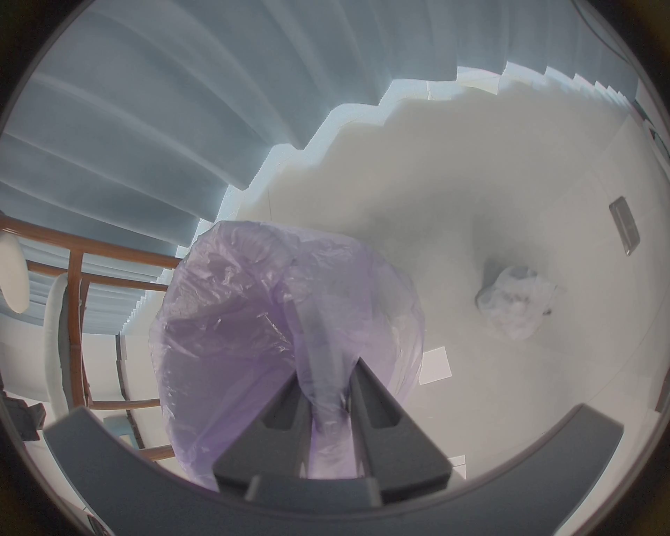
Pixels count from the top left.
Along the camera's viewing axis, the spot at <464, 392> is 20 cm out.
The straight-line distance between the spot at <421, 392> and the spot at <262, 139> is 65 cm.
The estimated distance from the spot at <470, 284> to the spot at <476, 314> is 5 cm.
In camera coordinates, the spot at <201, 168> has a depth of 40 cm.
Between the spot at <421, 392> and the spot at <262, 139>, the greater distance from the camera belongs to the spot at <262, 139>.
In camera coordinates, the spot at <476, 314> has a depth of 22 cm.
